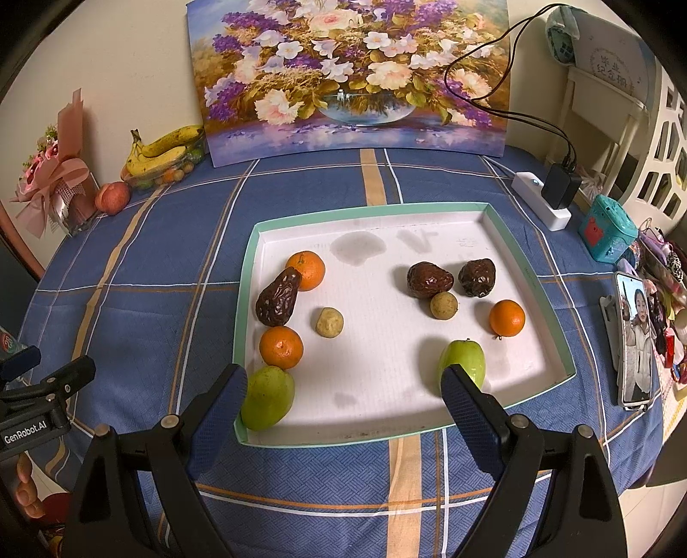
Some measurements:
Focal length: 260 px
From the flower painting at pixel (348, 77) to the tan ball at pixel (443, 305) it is 39.4 cm.
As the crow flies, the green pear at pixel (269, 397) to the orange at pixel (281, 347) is 4.1 cm.
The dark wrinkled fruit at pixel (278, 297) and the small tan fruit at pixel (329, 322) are 4.8 cm apart.
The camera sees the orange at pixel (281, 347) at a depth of 19.6 cm.
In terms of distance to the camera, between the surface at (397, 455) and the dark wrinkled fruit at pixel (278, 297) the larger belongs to the dark wrinkled fruit at pixel (278, 297).
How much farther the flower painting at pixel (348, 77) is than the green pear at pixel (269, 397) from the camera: 15.7 cm.
